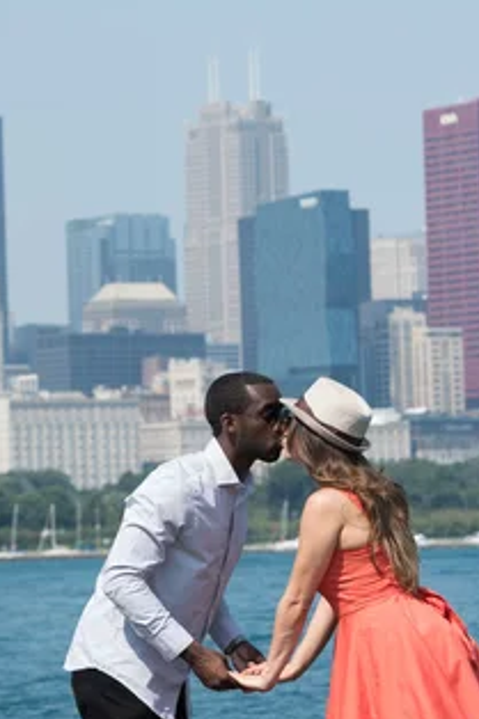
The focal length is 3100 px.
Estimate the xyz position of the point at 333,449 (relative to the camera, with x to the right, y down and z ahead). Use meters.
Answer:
(0.24, 0.23, 7.99)

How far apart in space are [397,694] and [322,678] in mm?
49253

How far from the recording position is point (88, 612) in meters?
8.19

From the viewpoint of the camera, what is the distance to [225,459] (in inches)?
319

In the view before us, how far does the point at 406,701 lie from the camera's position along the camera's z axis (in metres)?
7.88

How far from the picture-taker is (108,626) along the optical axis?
8.16 m

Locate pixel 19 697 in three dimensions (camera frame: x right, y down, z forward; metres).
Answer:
(-3.63, 5.58, 51.14)

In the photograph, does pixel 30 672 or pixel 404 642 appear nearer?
pixel 404 642

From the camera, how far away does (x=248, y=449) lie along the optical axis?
806cm

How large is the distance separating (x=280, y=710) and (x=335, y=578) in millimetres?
37392

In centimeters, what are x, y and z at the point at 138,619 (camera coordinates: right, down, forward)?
(-26, 67, 798)

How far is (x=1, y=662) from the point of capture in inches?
2547

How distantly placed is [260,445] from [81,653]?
74 cm

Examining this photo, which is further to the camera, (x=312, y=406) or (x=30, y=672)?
(x=30, y=672)

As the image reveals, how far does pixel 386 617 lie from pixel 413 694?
22 cm

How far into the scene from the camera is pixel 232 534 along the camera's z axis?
26.9ft

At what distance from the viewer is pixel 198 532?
813 cm

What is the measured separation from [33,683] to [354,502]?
48.2 m

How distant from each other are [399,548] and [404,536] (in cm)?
4

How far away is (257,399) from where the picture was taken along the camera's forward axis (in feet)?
26.3

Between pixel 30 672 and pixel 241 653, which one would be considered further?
pixel 30 672
